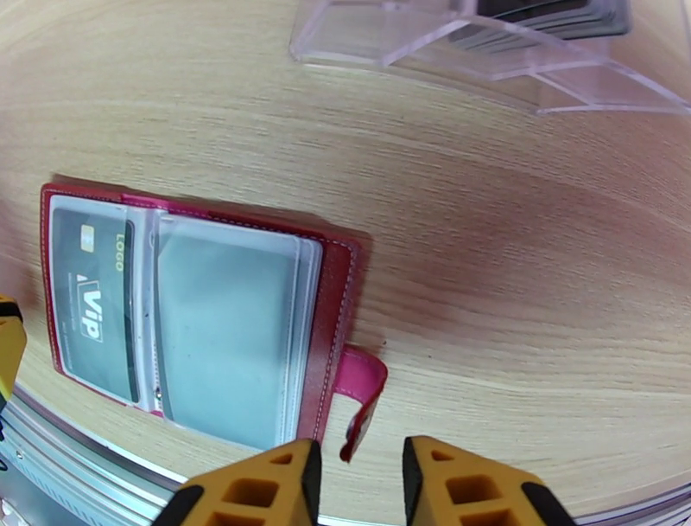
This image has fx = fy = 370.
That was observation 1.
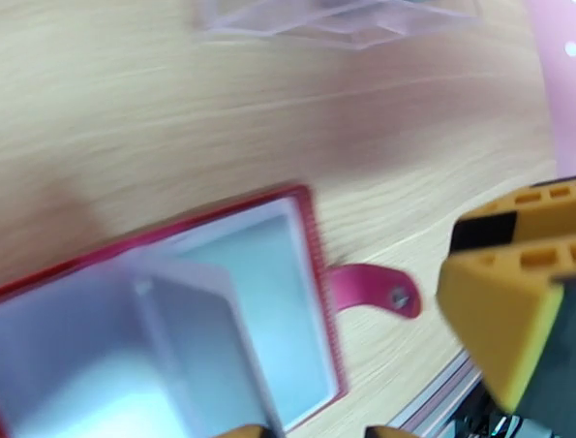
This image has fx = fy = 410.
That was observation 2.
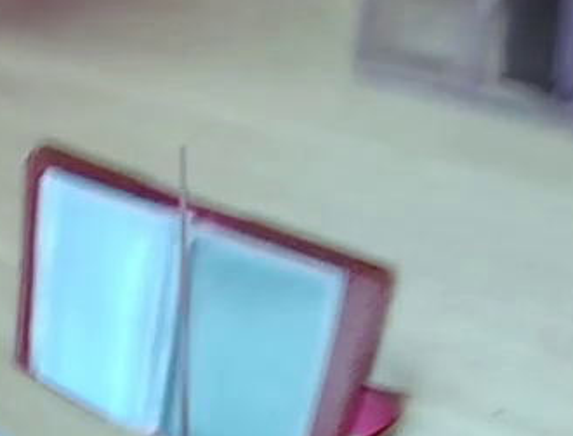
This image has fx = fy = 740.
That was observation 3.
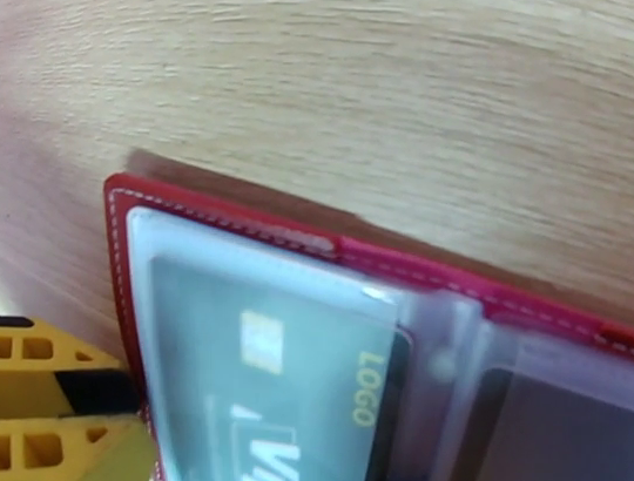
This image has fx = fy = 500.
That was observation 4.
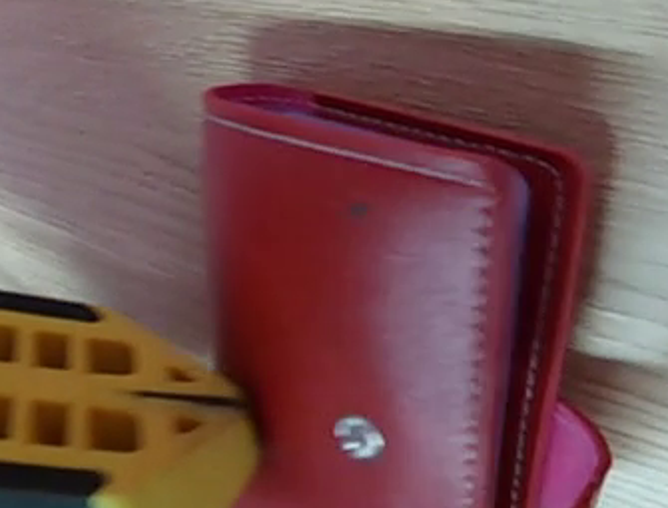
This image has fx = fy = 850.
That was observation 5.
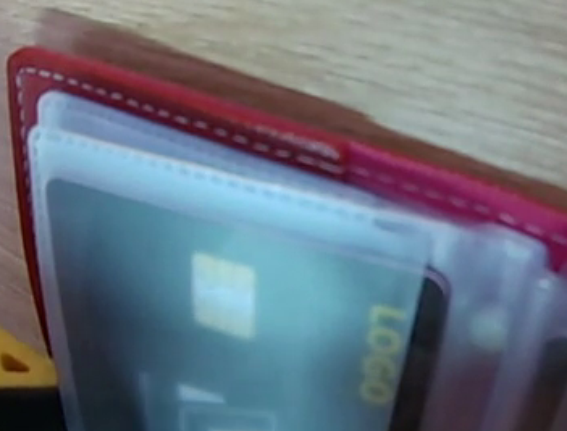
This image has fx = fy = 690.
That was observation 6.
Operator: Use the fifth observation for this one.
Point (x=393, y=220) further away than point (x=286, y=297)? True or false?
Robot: false
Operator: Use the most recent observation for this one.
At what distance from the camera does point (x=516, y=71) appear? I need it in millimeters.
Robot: The image puts point (x=516, y=71) at a depth of 65 millimeters.
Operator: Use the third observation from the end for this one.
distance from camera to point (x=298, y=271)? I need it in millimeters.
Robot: From where the picture was taken, point (x=298, y=271) is about 81 millimeters away.
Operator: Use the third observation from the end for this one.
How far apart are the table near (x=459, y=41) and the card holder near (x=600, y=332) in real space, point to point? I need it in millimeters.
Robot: Taking depth into account, the table near (x=459, y=41) and the card holder near (x=600, y=332) are 47 millimeters apart.
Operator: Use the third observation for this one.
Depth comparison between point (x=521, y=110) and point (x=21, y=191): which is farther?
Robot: Checking point (x=521, y=110) against point (x=21, y=191), the farther from the camera turns out to be point (x=21, y=191).
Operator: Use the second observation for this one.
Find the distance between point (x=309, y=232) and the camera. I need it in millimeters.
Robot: Point (x=309, y=232) lies at roughly 176 millimeters from the camera.
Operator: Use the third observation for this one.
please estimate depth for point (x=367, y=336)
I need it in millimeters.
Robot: From the lens, point (x=367, y=336) is about 240 millimeters away.
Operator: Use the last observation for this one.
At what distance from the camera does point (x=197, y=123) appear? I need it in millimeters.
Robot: Along the camera's viewing axis, point (x=197, y=123) is 84 millimeters out.
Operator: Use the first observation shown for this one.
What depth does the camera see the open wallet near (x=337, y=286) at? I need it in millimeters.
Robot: The open wallet near (x=337, y=286) is at a depth of 127 millimeters.
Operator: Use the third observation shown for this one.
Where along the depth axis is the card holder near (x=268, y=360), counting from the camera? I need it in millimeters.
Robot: The z-distance from the camera to the card holder near (x=268, y=360) is 255 millimeters.
